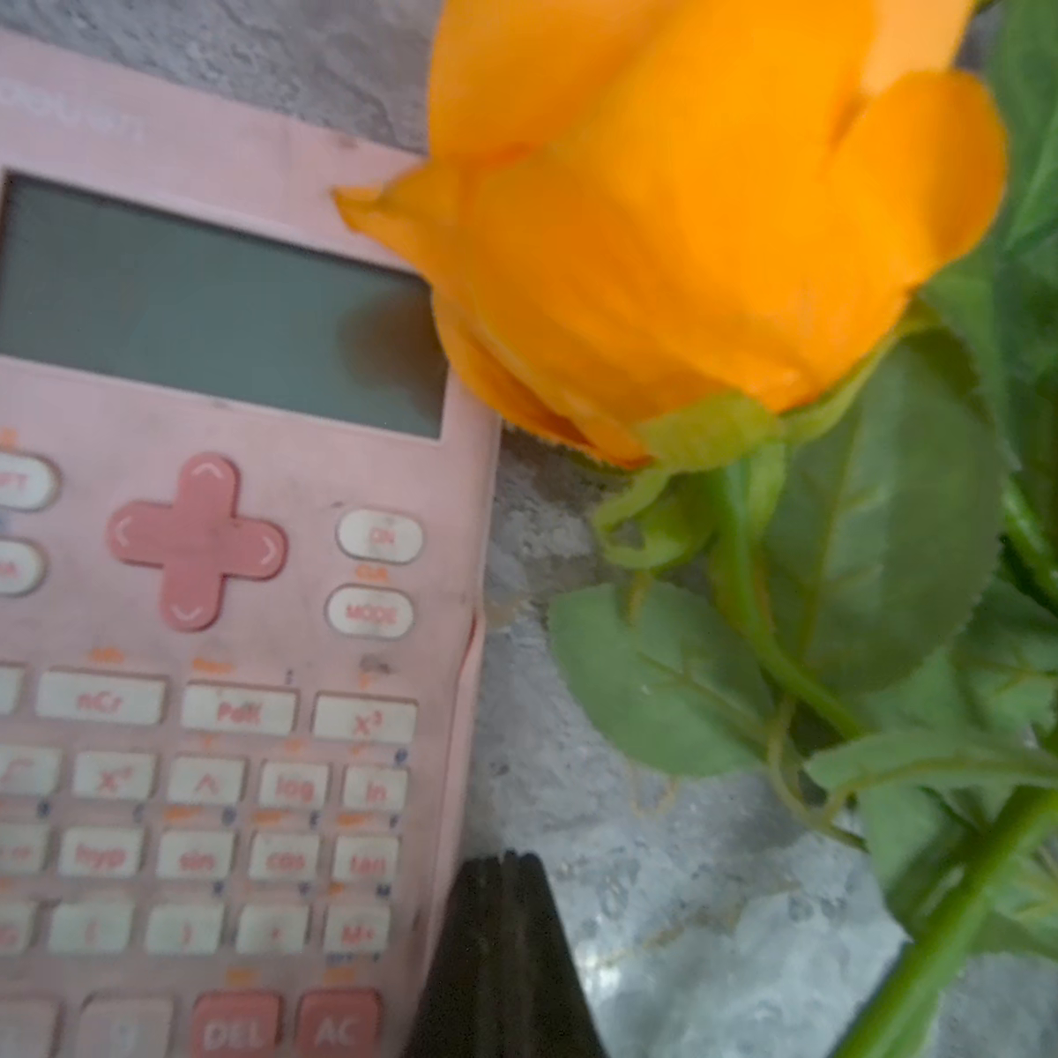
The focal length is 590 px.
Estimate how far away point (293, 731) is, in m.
0.079
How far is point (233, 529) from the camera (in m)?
0.080
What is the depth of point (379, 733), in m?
0.082
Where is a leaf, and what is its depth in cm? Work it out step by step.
Pixel: (659, 666)
Opposite edges: (647, 589), (679, 775)
Span in the image = sqrt((679 - 647)**2 + (775 - 589)**2) = 189 px
True span ~ 3.1 cm
Depth = focal length * true span / span in the image = 590 * 3.1 / 189 = 9.7 cm
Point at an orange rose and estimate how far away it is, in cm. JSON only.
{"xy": [688, 200], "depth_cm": 5.4}
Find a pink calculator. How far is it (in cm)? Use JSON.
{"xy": [123, 824], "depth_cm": 7.3}
